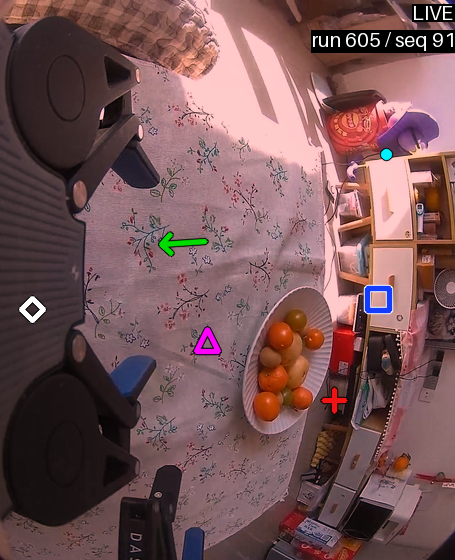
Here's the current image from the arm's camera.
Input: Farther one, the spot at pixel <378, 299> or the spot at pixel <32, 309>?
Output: spot at pixel <378, 299>
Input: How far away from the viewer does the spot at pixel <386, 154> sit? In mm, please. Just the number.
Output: 982
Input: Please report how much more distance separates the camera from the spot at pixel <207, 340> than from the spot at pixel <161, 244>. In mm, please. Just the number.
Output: 45
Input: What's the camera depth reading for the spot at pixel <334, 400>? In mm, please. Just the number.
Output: 1185
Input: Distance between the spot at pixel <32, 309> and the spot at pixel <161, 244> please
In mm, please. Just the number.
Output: 191
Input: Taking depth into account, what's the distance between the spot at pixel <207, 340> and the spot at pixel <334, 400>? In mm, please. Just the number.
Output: 1283
